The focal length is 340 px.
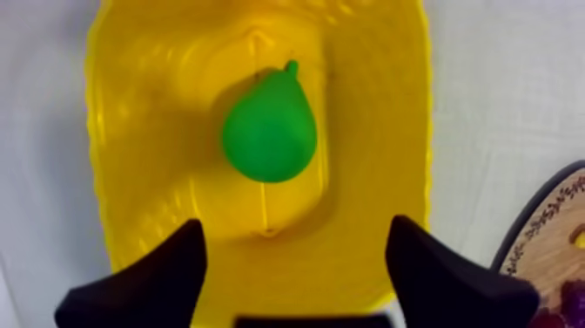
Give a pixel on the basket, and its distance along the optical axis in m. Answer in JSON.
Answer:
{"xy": [130, 174], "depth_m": 0.201}

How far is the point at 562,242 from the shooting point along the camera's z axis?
0.314 metres

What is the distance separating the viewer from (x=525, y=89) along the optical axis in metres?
0.285

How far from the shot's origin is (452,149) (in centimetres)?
29.2

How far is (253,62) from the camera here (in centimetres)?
25.8

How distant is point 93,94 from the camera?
0.158 metres

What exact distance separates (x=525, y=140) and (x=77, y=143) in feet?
1.479

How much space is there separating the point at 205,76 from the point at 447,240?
0.893 ft

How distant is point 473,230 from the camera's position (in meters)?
0.307

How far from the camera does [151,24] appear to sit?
18.8 centimetres

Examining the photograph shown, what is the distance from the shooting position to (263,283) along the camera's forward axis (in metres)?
0.241

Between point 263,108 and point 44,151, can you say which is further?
point 44,151

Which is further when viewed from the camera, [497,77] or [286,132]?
[497,77]

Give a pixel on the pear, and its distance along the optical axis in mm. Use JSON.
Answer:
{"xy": [269, 129], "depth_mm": 202}

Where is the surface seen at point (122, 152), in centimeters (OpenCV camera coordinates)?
(-10.6, -0.9, 19.1)

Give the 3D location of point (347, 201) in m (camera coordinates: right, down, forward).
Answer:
(0.045, 0.029, 0.269)

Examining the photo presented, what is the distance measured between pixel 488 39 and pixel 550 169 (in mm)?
165

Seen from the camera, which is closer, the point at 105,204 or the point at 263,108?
the point at 105,204

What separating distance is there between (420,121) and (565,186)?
26.9cm
